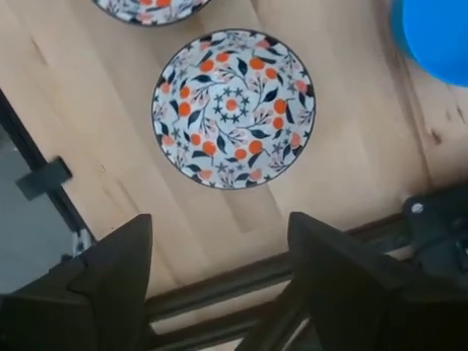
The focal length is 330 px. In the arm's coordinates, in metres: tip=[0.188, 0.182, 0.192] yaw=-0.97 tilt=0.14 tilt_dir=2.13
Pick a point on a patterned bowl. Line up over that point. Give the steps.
Patterned bowl: at (234, 101)
Spot straight below the gripper: (234, 116)
Gap right in the picture ≈ -0.001 m
Gap up in the picture ≈ 0.013 m
Picture right, in the arm's axes = (cos(yaw), sin(yaw)) = (cos(-0.97), sin(-0.97)) = (0.565, -0.825)
Picture up, in the arm's axes = (-sin(yaw), cos(yaw)) = (0.825, 0.565)
Move = gap right · picture right + gap up · picture up = -0.001 · (0.565, -0.825) + 0.013 · (0.825, 0.565) = (0.010, 0.008) m
Goal = tip + move = (0.188, 0.182) + (0.010, 0.008) = (0.198, 0.190) m
Distance to move = √(0.010² + 0.008²) = 0.013 m
Lined up already (within 0.02 m)? 0.013 < 0.02, so yes
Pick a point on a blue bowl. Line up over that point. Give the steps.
Blue bowl: at (455, 21)
Spot straight below the gripper: (234, 116)
Gap right in the picture ≈ 0.166 m
Gap up in the picture ≈ 0.078 m
Picture right, in the arm's axes = (cos(yaw), sin(yaw)) = (cos(-0.97), sin(-0.97)) = (0.565, -0.825)
Picture up, in the arm's axes = (-sin(yaw), cos(yaw)) = (0.825, 0.565)
Move = gap right · picture right + gap up · picture up = 0.166 · (0.565, -0.825) + 0.078 · (0.825, 0.565) = (0.158, -0.093) m
Goal = tip + move = (0.188, 0.182) + (0.158, -0.093) = (0.346, 0.089) m
Distance to move = √(0.158² + (-0.093)²) = 0.183 m
Lined up already (within 0.02 m)? 0.183 ≥ 0.02, so no
